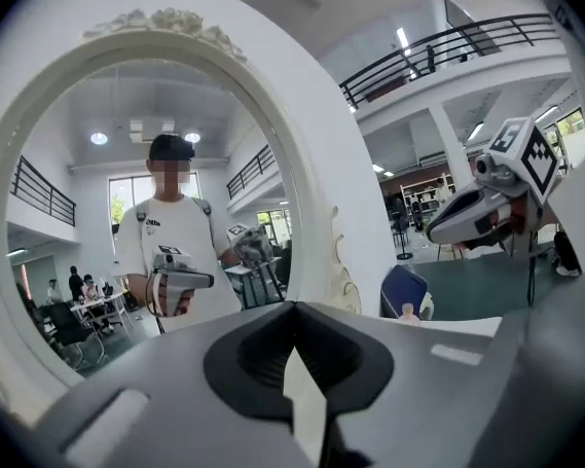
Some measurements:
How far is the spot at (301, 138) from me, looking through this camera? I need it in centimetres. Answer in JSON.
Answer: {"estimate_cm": 27.7}
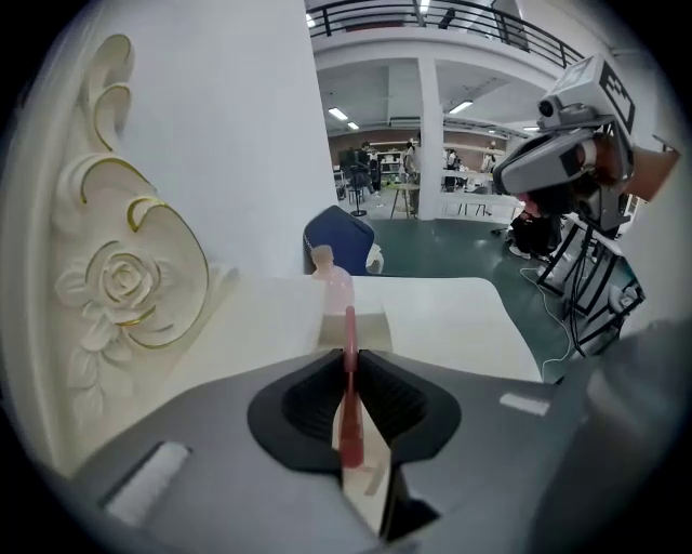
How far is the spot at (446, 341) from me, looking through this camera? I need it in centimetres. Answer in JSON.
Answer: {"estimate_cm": 19.7}
